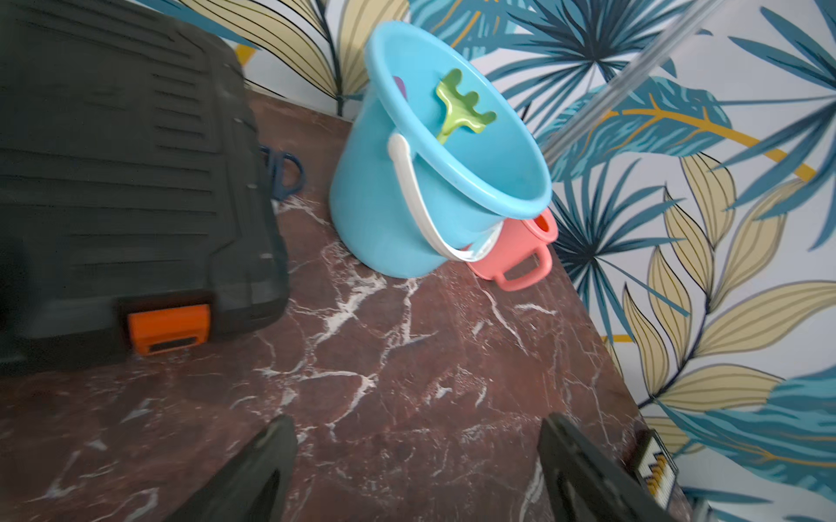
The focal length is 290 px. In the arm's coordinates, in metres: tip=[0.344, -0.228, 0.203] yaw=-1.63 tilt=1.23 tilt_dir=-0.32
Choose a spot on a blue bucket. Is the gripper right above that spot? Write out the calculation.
Blue bucket: at (474, 182)
Spot straight below the gripper: (269, 472)
Gap right in the image ≈ 0.049 m
Gap up in the image ≈ 0.152 m
Image right, in the arm's axes = (cos(yaw), sin(yaw)) = (cos(-1.63), sin(-1.63)) = (-0.059, -0.998)
Image up, in the arm's axes = (-sin(yaw), cos(yaw)) = (0.998, -0.059)
Move = gap right × image right + gap up × image up = 0.049 × (-0.059, -0.998) + 0.152 × (0.998, -0.059) = (0.149, -0.058) m
New position = tip + move = (0.344, -0.228) + (0.149, -0.058) = (0.493, -0.286) m
Length of the move = √(0.149² + (-0.058)²) = 0.160 m
Lined up (within 0.02 m)? 0.160 ≥ 0.02, so no
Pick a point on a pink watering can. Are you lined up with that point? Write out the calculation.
Pink watering can: at (527, 236)
Spot straight below the gripper: (269, 472)
Gap right in the image ≈ 0.233 m
Gap up in the image ≈ 0.253 m
Image right, in the arm's axes = (cos(yaw), sin(yaw)) = (cos(-1.63), sin(-1.63)) = (-0.059, -0.998)
Image up, in the arm's axes = (-sin(yaw), cos(yaw)) = (0.998, -0.059)
Move = gap right × image right + gap up × image up = 0.233 × (-0.059, -0.998) + 0.253 × (0.998, -0.059) = (0.239, -0.247) m
New position = tip + move = (0.344, -0.228) + (0.239, -0.247) = (0.583, -0.475) m
Length of the move = √(0.239² + (-0.247)²) = 0.344 m
Lined up (within 0.02 m)? 0.344 ≥ 0.02, so no
